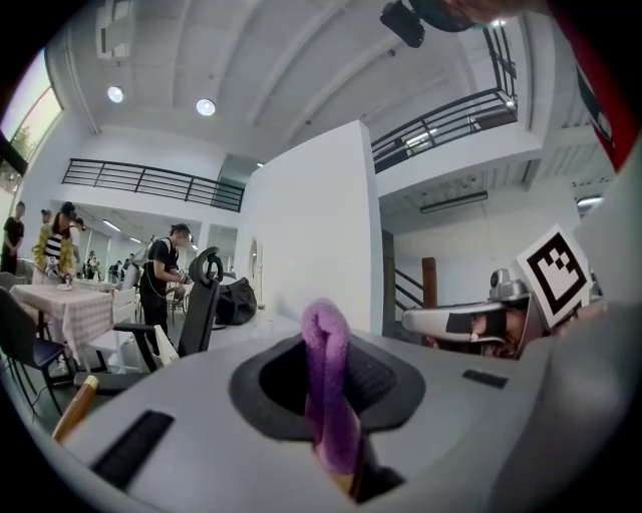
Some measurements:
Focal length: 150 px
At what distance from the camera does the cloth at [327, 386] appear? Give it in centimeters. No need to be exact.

That's 8 centimeters.

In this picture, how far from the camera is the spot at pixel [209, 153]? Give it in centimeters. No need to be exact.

Roughly 317 centimeters from the viewpoint.

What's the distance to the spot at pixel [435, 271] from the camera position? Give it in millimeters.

1532 millimeters from the camera.

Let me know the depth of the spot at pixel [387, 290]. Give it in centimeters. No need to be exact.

67 centimeters.

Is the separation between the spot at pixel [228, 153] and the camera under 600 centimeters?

yes

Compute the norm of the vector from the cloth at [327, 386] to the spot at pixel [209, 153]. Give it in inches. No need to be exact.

Somewhere around 208 inches.

